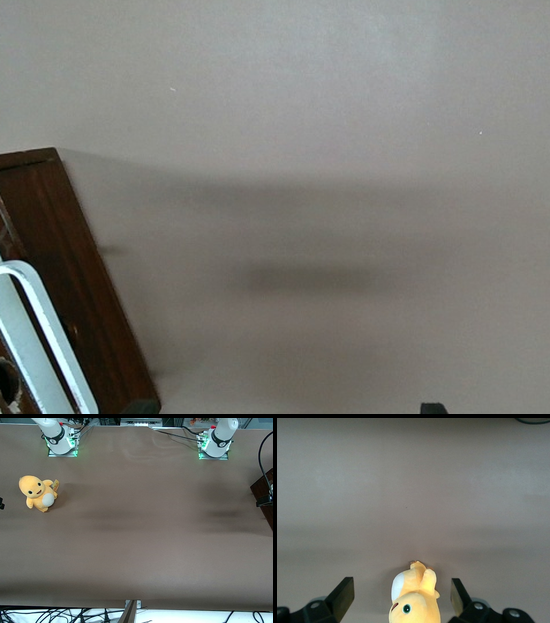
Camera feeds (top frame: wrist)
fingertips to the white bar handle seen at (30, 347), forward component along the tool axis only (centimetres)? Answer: 21.0
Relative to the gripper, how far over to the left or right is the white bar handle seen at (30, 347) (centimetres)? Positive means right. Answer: -23.4
